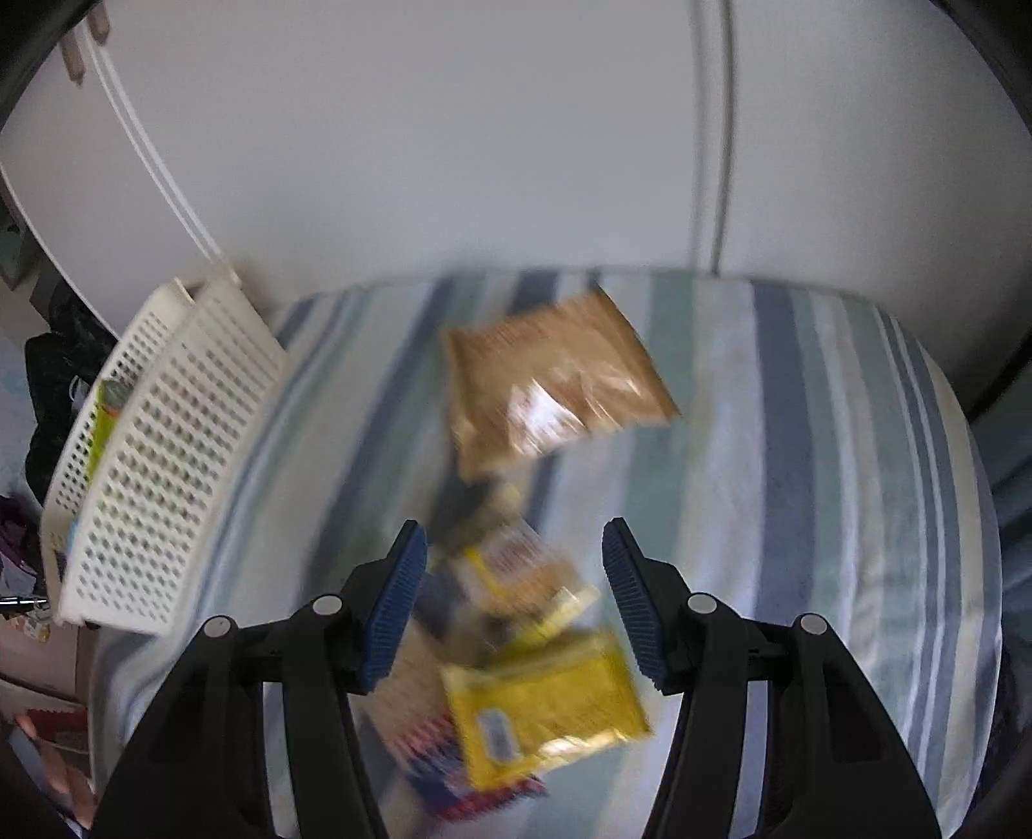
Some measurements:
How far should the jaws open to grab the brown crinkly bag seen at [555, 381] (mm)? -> 65 millimeters
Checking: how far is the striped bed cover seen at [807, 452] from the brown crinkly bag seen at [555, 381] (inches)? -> 5.6 inches
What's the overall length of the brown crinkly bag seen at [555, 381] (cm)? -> 10.3 centimeters
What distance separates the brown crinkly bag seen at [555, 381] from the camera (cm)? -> 17.9 centimeters
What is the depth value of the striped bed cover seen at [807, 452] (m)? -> 0.171 meters
